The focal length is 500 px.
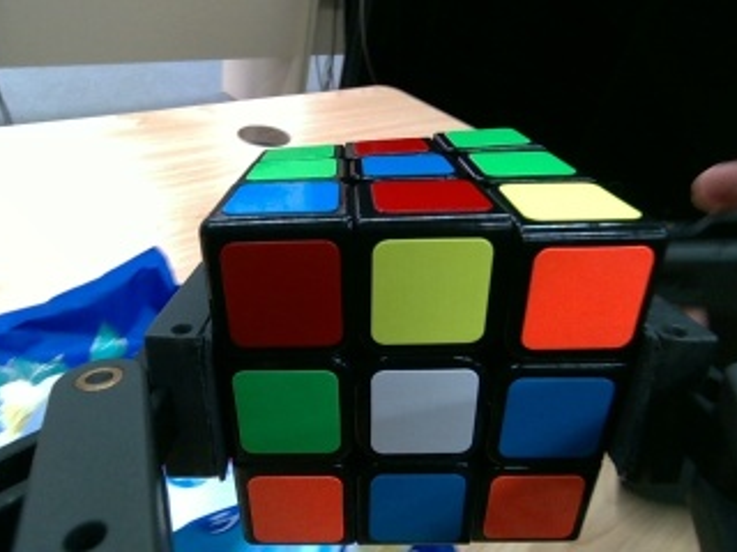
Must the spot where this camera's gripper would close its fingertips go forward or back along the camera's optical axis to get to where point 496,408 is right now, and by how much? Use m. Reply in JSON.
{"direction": "back", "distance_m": 0.037}

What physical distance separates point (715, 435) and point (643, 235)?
0.03 metres

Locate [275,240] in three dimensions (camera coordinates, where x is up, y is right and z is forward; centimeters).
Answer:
(0.5, -1.2, 6.5)

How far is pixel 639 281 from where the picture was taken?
6.7 centimetres

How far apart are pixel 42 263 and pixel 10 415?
13.6 cm

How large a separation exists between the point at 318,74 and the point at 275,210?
2032mm

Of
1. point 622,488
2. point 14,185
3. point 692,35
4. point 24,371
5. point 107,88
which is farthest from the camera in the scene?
point 107,88

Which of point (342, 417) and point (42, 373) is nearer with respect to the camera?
point (342, 417)

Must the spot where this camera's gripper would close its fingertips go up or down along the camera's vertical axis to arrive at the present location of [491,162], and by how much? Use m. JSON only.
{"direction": "up", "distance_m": 0.022}

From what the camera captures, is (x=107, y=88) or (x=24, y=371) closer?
(x=24, y=371)

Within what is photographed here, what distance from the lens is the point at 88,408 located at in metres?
0.06

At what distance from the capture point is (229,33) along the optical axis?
1.65 metres

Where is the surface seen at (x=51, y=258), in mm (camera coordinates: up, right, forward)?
(10, -183, 280)

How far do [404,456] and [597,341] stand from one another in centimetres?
3.3

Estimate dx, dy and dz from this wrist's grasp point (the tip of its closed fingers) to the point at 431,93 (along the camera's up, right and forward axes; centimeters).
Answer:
(49.8, 16.5, 124.7)

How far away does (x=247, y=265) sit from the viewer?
0.07m

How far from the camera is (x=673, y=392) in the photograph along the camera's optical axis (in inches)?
2.70

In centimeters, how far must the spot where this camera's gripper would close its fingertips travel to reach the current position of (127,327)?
16.3

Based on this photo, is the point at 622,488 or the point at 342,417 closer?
the point at 342,417

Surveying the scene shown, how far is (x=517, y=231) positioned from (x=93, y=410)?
5.9 cm

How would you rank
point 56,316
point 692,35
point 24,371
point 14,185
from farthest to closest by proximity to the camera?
point 692,35 → point 14,185 → point 56,316 → point 24,371

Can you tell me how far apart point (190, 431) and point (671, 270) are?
15.3cm

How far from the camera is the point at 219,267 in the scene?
6.6 centimetres

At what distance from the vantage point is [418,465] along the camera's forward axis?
7.9 cm

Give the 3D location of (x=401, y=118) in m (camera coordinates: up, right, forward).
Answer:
(0.179, 0.038, 0.570)

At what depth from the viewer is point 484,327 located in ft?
0.23

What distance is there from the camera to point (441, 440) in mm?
77
